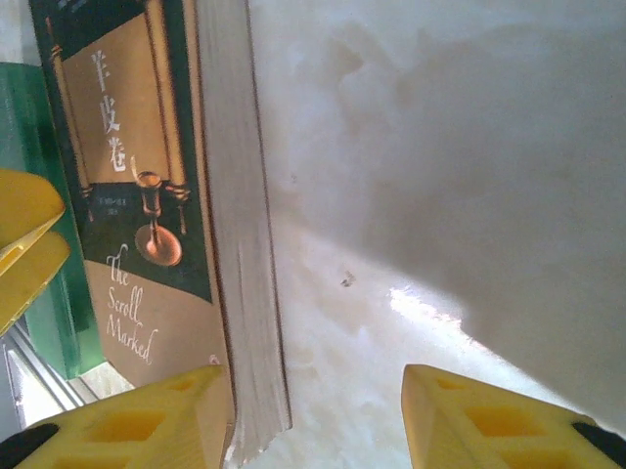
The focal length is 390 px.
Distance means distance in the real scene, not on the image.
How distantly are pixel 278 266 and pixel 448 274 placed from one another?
6.3 cm

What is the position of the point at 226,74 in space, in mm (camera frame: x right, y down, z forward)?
(-28, -53, 124)

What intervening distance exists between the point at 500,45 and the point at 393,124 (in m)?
0.03

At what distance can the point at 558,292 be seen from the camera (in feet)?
0.29

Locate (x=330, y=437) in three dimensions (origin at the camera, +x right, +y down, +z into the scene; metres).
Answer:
(0.006, 0.076, 0.147)

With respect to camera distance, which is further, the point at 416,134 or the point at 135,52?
the point at 135,52

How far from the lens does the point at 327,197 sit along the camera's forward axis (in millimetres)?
123

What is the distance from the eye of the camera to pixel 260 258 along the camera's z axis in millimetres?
142

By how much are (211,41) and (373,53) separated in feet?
0.17

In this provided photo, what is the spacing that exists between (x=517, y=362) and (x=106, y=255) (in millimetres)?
189

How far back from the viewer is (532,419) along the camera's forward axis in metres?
0.07

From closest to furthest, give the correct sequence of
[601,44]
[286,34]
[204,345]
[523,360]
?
[601,44] → [523,360] → [286,34] → [204,345]

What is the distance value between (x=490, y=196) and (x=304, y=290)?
0.07 metres

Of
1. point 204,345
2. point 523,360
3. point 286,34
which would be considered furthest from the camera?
point 204,345

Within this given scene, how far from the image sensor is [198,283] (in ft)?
0.47

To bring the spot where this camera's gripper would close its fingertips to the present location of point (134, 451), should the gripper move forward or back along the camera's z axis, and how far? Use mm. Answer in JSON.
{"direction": "back", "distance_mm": 36}

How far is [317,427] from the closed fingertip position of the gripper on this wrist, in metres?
0.07

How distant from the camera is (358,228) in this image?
118 mm

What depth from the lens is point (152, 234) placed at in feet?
0.52

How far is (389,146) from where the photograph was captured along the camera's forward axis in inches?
4.17

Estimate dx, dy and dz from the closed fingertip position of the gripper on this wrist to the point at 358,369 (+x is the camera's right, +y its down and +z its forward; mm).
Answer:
(15, 9, 37)

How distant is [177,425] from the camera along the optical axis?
0.06m

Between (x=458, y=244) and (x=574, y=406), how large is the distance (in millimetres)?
47

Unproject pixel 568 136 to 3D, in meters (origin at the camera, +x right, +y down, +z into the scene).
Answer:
(0.054, -0.022, 0.081)

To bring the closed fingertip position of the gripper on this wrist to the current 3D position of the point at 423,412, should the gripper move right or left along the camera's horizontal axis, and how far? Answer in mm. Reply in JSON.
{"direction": "right", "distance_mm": 22}

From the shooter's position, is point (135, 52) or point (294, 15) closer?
point (294, 15)

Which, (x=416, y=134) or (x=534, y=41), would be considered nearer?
(x=534, y=41)
